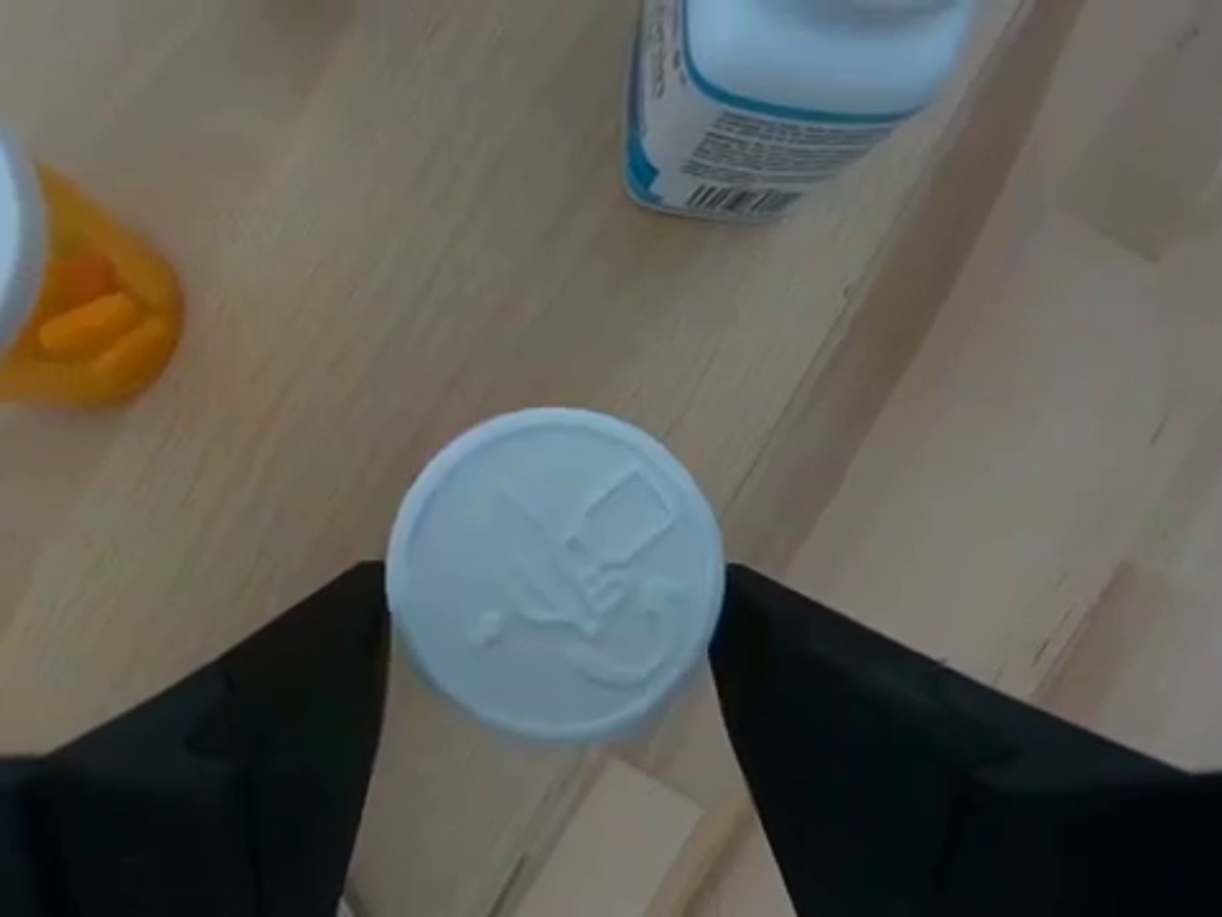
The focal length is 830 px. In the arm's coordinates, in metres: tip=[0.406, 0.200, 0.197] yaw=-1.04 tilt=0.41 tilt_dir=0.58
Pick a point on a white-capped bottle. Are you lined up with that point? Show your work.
White-capped bottle: at (556, 574)
Spot straight below the gripper: (565, 609)
Gap right in the image: about -0.002 m
Gap up in the image: about 0.006 m
Image right, in the arm's axes = (cos(yaw), sin(yaw)) = (cos(-1.04), sin(-1.04)) = (0.506, -0.862)
Image up, in the arm's axes = (-sin(yaw), cos(yaw)) = (0.862, 0.506)
Move = gap right * image right + gap up * image up = -0.002 * (0.506, -0.862) + 0.006 * (0.862, 0.506) = (0.004, 0.005) m
Target = tip + move = (0.406, 0.200) + (0.004, 0.005) = (0.410, 0.205) m
Distance to move = sqrt(0.004^2 + 0.005^2) = 0.006 m
Lined up (within 0.02 m)? 0.006 < 0.02, so yes
